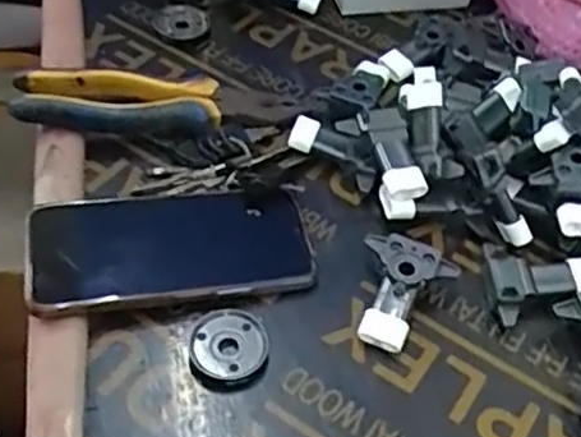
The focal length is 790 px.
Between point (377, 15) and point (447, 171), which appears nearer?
point (447, 171)

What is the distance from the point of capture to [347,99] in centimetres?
55.3

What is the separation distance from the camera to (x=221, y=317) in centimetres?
44.6

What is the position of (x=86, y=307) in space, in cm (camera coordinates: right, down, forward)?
(-11.2, 4.8, 43.8)

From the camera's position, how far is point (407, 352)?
449mm

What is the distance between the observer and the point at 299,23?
63.4 centimetres

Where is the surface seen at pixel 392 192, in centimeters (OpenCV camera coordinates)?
(6.3, -1.6, 48.8)

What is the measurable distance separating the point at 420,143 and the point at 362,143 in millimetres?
38

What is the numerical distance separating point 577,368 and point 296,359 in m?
0.162

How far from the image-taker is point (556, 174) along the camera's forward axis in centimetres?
47.4

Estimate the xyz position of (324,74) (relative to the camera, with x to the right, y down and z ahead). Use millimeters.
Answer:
(27, -110, 604)

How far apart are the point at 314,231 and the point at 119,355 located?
0.142 m

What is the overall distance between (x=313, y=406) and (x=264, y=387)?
28 millimetres

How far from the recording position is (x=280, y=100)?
55.7 centimetres

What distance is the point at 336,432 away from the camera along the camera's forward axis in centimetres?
41.7

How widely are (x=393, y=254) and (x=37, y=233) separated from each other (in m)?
0.211

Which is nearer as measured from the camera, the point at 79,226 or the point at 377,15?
the point at 79,226

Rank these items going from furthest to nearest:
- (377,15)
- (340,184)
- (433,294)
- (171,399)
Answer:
(377,15) → (340,184) → (433,294) → (171,399)

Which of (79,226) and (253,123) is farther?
(253,123)

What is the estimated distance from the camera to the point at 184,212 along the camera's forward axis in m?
0.498

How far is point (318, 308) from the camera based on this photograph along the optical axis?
46.6cm

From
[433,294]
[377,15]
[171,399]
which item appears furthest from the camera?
[377,15]

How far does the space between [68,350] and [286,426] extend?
0.401 ft
